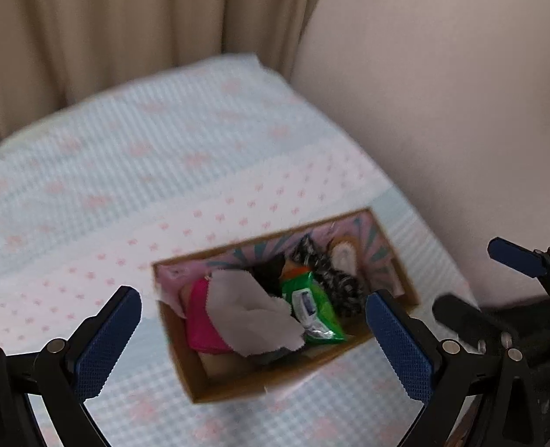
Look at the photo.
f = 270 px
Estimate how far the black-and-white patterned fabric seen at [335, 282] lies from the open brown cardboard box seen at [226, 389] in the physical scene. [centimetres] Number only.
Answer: 19.4
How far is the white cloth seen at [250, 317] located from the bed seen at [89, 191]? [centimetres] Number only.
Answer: 37.5
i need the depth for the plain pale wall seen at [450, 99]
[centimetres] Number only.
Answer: 45.8
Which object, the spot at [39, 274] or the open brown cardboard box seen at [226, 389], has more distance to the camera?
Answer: spot at [39, 274]
